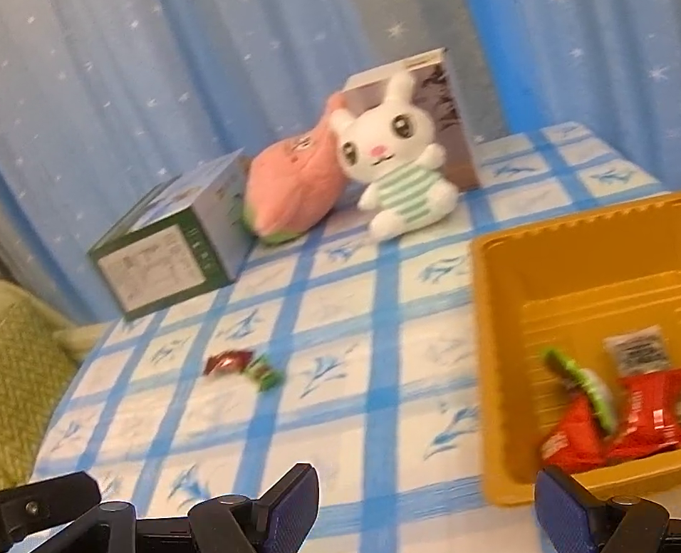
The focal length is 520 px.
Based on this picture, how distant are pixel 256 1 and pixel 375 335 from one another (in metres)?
0.697

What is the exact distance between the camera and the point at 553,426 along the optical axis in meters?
0.308

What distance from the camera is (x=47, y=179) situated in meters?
1.313

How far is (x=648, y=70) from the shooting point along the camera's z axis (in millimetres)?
716

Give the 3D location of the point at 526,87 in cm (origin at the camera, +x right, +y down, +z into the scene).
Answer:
(30.3, -33.2, 83.7)

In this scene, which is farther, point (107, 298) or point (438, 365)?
point (107, 298)

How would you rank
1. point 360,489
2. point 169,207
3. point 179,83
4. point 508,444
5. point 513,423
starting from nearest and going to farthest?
1. point 508,444
2. point 513,423
3. point 360,489
4. point 169,207
5. point 179,83

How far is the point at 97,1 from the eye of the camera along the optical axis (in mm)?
919

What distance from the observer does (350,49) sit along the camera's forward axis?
92.1 cm

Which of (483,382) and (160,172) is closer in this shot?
(483,382)

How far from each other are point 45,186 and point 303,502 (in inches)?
59.11

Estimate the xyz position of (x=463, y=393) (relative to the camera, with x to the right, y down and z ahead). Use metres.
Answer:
(0.096, 0.092, 0.405)

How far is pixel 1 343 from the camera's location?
47.90 inches

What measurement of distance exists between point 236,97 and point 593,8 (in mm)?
674

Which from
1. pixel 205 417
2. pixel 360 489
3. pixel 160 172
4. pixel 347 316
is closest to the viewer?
pixel 360 489

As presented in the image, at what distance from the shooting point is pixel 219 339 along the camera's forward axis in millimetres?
632

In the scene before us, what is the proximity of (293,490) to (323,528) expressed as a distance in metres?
0.271

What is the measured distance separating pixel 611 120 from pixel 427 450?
0.689 metres

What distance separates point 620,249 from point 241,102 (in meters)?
0.814

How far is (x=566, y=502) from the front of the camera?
0.095 m

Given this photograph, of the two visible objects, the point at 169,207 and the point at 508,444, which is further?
the point at 169,207

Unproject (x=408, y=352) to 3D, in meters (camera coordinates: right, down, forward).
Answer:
(0.061, 0.068, 0.475)

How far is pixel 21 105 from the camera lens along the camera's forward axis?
3.918ft
